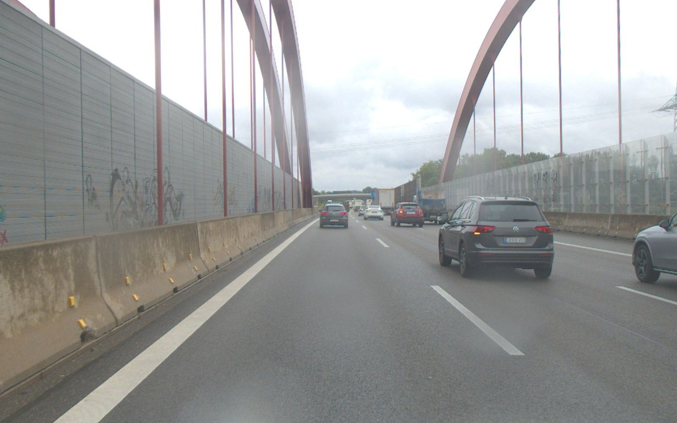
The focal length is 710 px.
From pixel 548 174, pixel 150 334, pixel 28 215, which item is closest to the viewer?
pixel 150 334

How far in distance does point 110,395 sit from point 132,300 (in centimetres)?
339

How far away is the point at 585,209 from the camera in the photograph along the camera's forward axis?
128ft

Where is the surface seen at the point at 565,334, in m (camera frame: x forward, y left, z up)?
(8.21, -2.64, -1.36)

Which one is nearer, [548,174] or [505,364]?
[505,364]

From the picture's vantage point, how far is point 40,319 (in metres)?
6.30

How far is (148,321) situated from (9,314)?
343 cm

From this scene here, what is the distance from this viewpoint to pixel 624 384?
5956mm

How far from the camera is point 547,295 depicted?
40.3 ft

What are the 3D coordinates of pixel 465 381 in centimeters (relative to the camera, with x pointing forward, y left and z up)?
(614, -111, -141)

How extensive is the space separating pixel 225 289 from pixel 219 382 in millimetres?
6240

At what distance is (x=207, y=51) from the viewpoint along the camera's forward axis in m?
37.1

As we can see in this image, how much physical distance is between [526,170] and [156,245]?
43.4 meters

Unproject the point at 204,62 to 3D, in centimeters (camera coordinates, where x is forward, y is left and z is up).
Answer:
(3677, 697, 739)

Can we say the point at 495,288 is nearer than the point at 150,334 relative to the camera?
No

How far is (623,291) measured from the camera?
40.7 ft

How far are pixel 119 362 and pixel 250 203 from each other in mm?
37023

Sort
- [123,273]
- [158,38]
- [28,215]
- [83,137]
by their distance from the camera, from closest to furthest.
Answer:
1. [123,273]
2. [28,215]
3. [83,137]
4. [158,38]

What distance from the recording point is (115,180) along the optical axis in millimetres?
17421

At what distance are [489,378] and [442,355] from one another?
85 cm

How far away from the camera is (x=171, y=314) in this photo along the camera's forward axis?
9.46 metres

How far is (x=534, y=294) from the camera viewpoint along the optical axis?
11823mm
